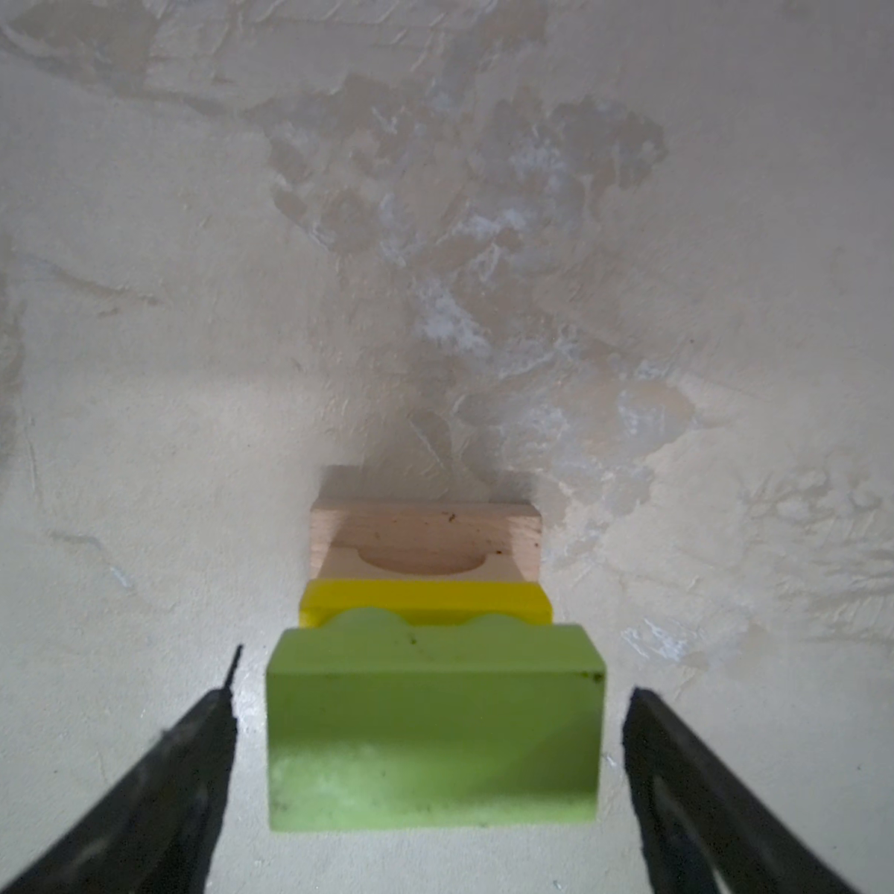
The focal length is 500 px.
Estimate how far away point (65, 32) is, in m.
0.15
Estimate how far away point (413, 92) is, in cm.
15.9
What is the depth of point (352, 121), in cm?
16.0
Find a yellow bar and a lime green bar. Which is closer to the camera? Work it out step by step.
Yellow bar: pixel (425, 605), depth ≈ 12.1 cm
Lime green bar: pixel (433, 735), depth ≈ 9.0 cm
Comparison: 9.0 < 12.1
Closer to the camera: lime green bar
